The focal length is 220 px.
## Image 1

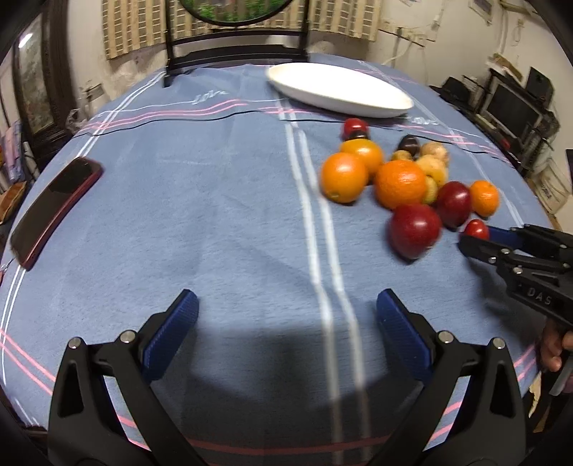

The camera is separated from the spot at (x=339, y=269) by 135 mm.
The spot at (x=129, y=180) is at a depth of 174 mm.
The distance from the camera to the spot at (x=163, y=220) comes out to 148 mm.
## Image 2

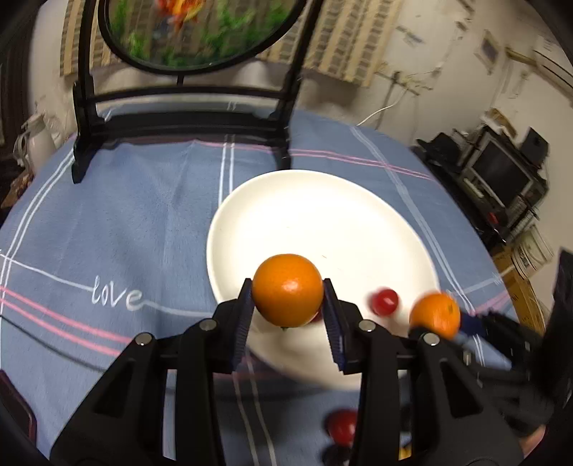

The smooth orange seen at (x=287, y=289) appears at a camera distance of 96 mm.
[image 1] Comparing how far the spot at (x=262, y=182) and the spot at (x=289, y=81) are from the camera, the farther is the spot at (x=289, y=81).
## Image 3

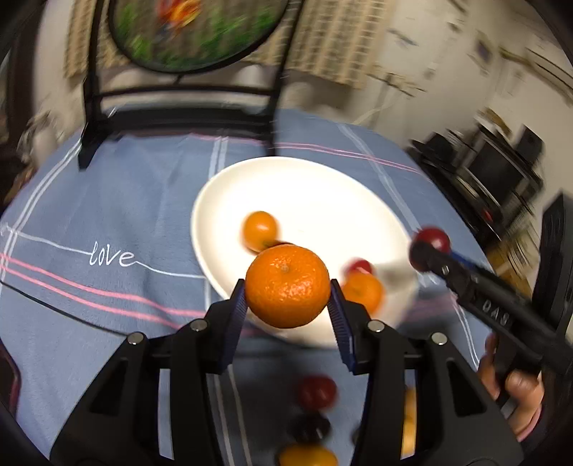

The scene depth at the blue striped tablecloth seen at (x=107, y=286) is 146 mm.
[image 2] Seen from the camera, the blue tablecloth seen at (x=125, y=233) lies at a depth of 186 mm.
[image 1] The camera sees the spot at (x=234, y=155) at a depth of 200 mm.
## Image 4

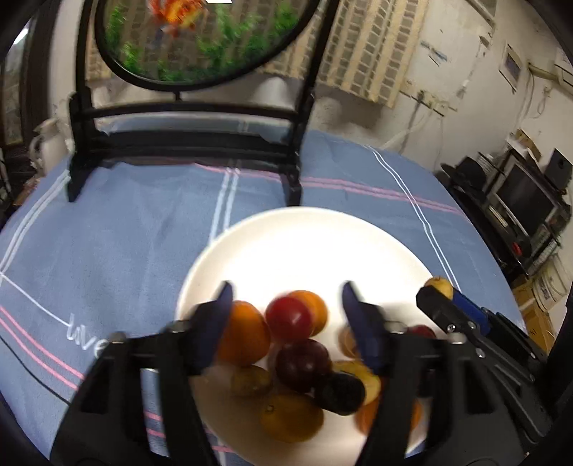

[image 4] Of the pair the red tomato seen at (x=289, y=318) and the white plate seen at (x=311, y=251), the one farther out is the white plate.
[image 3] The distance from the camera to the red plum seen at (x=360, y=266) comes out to 206 mm.
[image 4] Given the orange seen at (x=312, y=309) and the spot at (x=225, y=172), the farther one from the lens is the spot at (x=225, y=172).
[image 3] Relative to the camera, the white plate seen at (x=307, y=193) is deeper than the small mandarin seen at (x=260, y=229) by 102 mm.
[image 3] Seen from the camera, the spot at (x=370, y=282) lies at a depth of 174 mm.
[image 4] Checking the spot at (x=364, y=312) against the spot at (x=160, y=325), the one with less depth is the spot at (x=364, y=312).
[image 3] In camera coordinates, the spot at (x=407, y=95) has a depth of 940 mm.
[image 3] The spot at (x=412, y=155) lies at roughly 1195 mm from the camera.
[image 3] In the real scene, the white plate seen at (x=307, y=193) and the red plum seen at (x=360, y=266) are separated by 132 mm, point to point.
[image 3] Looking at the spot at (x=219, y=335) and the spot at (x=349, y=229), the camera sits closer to the spot at (x=219, y=335).
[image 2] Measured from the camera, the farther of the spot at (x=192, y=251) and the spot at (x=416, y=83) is the spot at (x=416, y=83).
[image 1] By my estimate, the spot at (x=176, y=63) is 389 mm from the camera.
